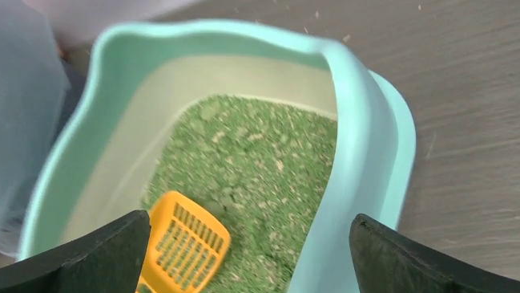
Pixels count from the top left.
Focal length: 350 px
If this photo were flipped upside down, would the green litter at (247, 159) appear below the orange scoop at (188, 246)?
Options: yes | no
yes

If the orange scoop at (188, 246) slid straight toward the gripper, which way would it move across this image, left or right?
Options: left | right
right

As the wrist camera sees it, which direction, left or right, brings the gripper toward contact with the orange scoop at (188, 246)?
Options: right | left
left

